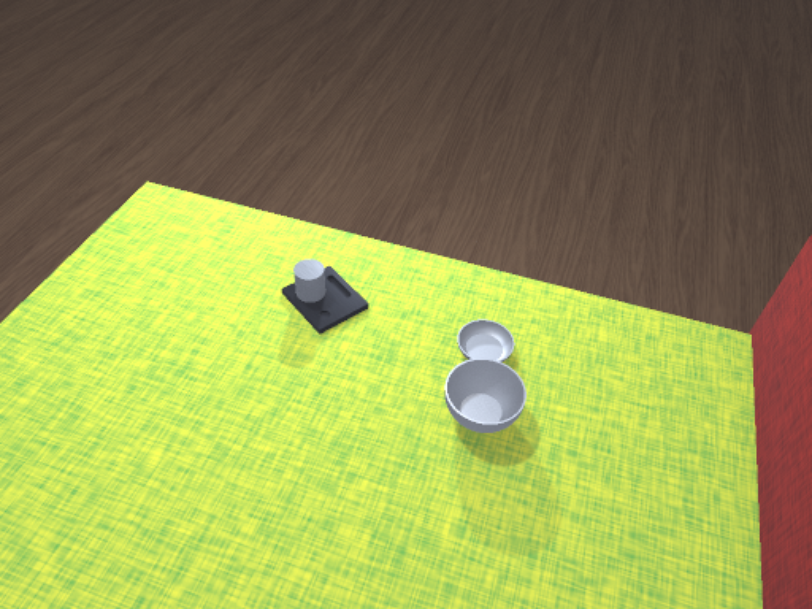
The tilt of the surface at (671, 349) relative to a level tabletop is 0°.
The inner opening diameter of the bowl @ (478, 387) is 9.8 cm.
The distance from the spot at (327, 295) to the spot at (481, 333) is 23.8 cm.
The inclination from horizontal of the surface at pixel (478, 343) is 1°.
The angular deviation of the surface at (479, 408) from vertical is 90°.
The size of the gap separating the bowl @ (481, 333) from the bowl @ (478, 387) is 2.2 cm.
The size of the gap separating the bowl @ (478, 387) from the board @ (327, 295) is 19.3 cm.
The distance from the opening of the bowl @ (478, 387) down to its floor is 4.5 cm.
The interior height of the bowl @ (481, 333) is 1.6 cm.
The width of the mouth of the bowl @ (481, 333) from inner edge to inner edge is 7.7 cm.
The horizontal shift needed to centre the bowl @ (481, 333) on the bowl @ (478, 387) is 11.0 cm.
